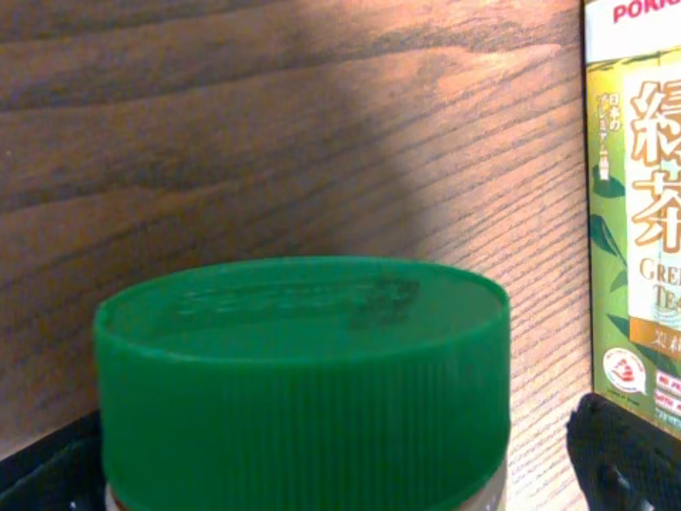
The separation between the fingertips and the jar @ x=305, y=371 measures 4.5 centimetres.
